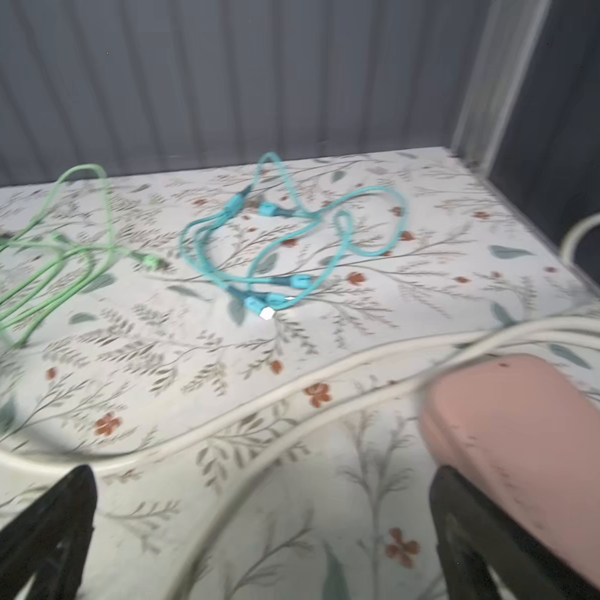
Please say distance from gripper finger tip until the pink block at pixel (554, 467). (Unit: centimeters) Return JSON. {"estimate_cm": 13.1}
